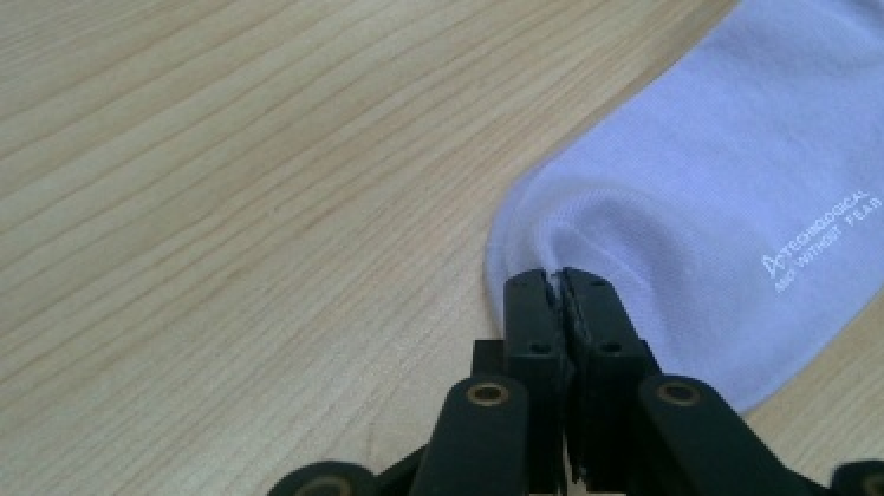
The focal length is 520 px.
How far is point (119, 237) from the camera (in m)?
0.128
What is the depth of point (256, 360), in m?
0.122
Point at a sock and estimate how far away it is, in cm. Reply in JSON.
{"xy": [752, 192], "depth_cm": 13.9}
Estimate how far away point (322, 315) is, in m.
0.127
